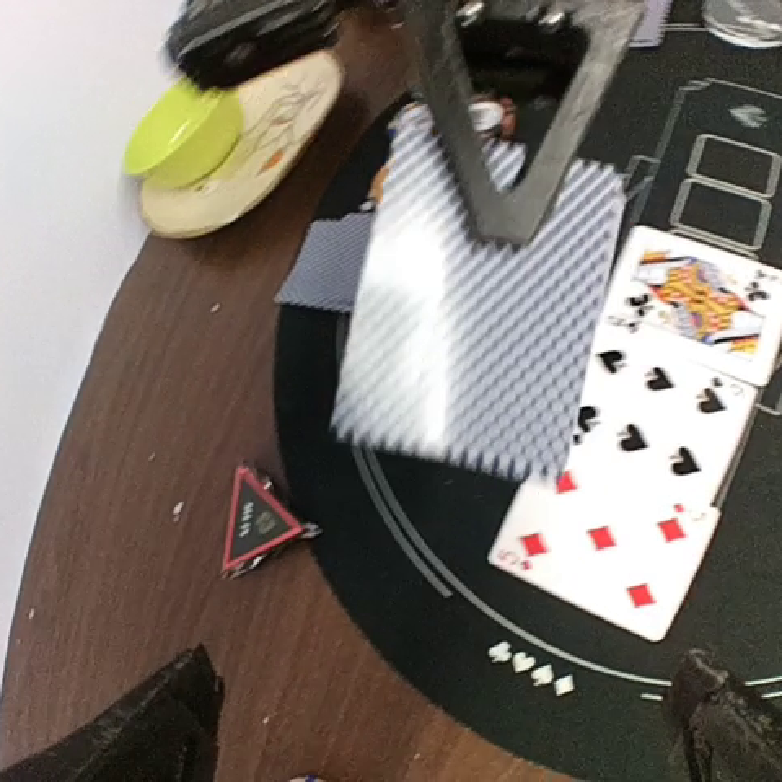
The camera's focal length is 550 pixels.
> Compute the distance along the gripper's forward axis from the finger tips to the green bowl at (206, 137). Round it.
33 centimetres
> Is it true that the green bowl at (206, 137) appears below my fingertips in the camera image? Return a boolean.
false
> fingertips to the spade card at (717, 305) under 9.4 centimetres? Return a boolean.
false
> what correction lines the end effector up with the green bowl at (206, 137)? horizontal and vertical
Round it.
left by 17 centimetres, up by 12 centimetres
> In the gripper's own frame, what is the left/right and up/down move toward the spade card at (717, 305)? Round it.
right by 13 centimetres, up by 3 centimetres
